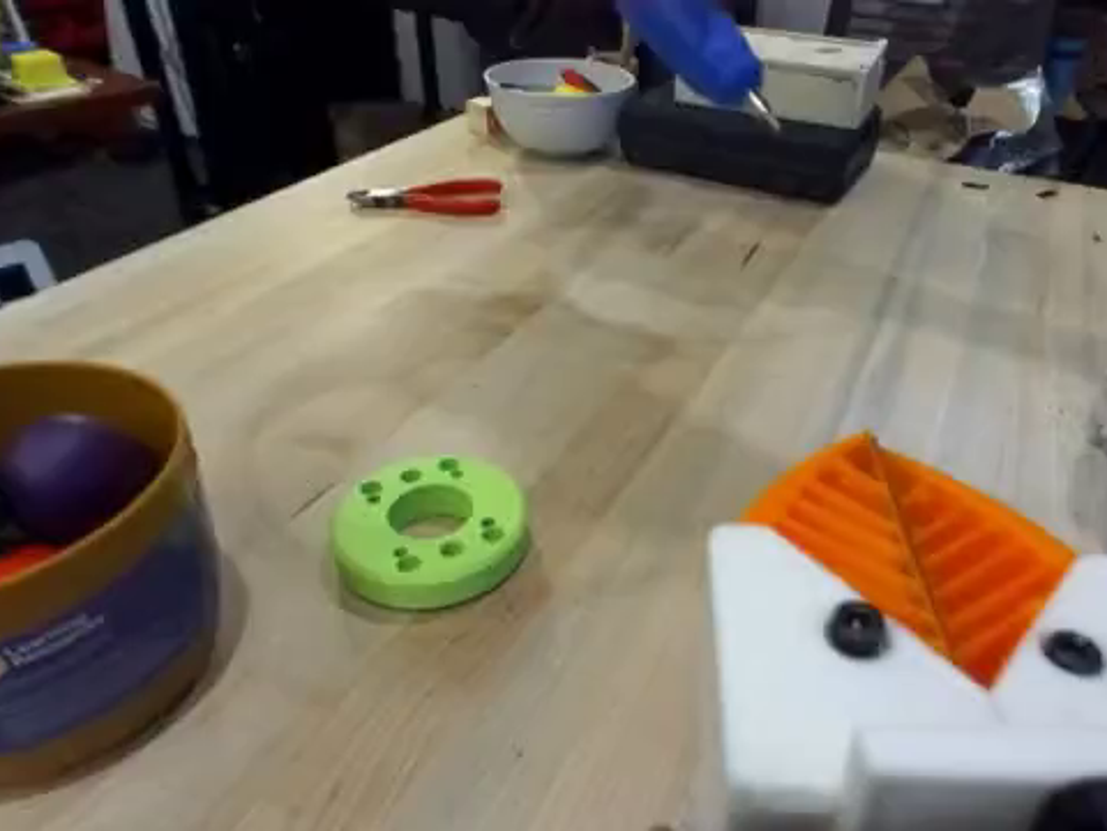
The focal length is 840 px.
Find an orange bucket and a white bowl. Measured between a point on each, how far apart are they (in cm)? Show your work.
Orange bucket: at (65, 587), depth ≈ 25.3 cm
White bowl: at (554, 102), depth ≈ 80.5 cm
Offset across the image ≈ 36.4 cm
Depth offset = 80.5 − 25.3 = 55.2 cm
Total distance = √(offset across the image² + depth offset²) = √(36.4² + 55.2²) = 66.1 cm
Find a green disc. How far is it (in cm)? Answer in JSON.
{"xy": [430, 529], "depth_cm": 40.1}
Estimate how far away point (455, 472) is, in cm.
41.3
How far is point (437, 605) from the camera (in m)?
0.36
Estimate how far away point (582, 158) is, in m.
0.87
